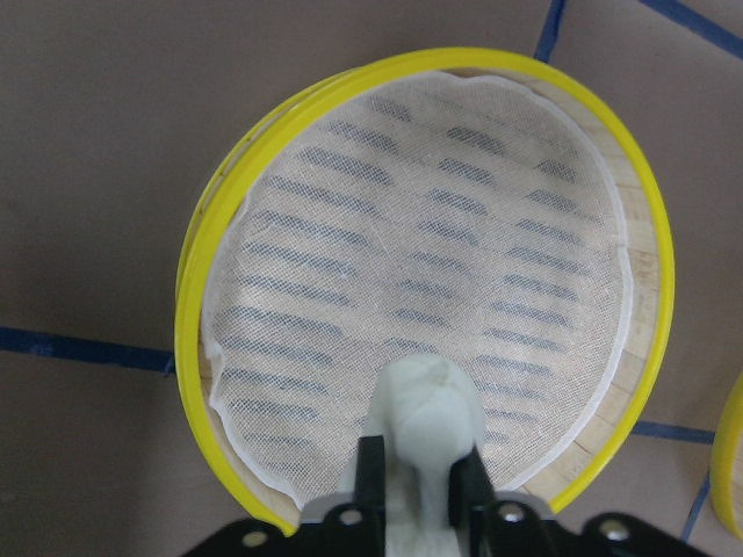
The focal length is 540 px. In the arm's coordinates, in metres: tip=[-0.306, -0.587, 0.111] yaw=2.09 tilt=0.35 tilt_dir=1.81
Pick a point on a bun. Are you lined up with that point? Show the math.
Bun: pixel (424, 406)
Going straight down, the gripper lands at: (416, 473)
Offset right in the image ≈ 0.003 m
Offset up in the image ≈ 0.020 m
Image right, in the arm's axes = (cos(yaw), sin(yaw)) = (cos(2.09), sin(2.09)) = (-0.496, 0.868)
Image up, in the arm's axes = (-sin(yaw), cos(yaw)) = (-0.868, -0.496)
Move = offset right × image right + offset up × image up = 0.003 × (-0.496, 0.868) + 0.020 × (-0.868, -0.496) = (-0.019, -0.007) m
Target = tip + move = (-0.306, -0.587) + (-0.019, -0.007) = (-0.325, -0.594) m
Length of the move = √((-0.019)² + (-0.007)²) = 0.02025 m
Lined up (within 0.02 m)? 0.02025 ≥ 0.02, so no
